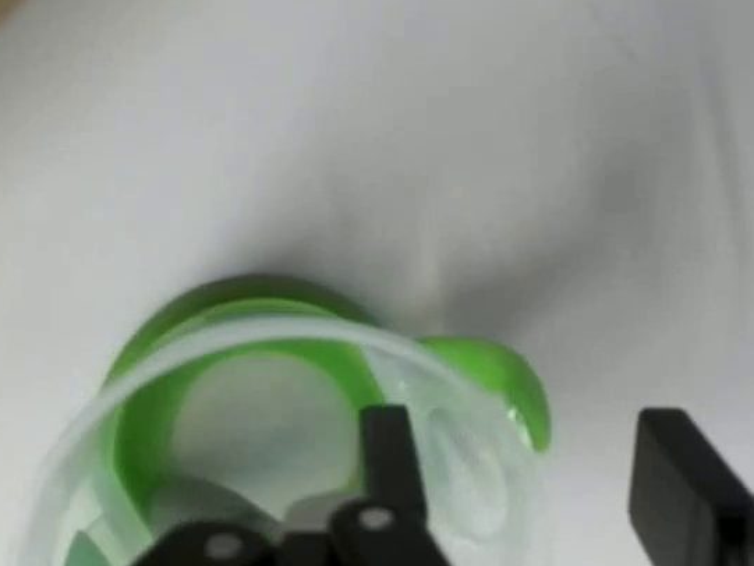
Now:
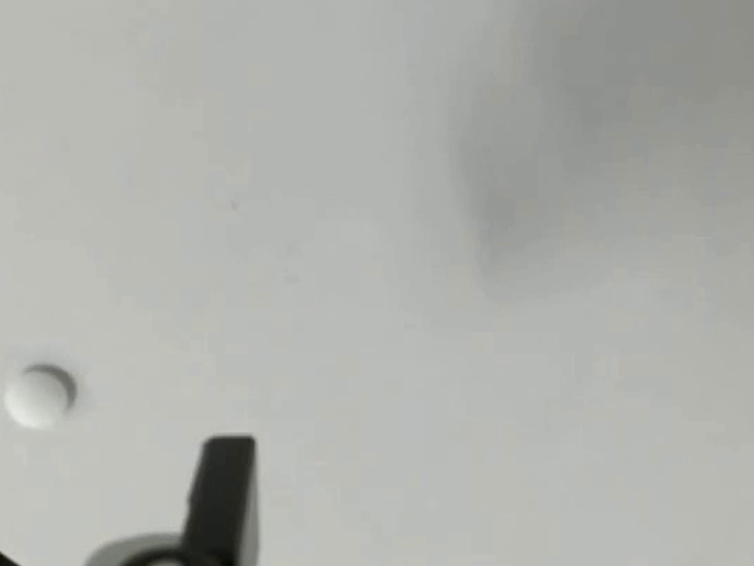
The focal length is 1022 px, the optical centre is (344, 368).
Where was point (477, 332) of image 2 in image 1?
out of view
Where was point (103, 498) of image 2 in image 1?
out of view
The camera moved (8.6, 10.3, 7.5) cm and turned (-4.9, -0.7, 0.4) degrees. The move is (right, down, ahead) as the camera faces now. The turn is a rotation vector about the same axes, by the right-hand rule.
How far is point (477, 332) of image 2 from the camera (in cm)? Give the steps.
In image 1: out of view, so can't triangulate
Estimated depth ~ 21.6 cm
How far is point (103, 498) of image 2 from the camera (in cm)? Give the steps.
In image 1: out of view, so can't triangulate
Estimated depth ~ 22.0 cm
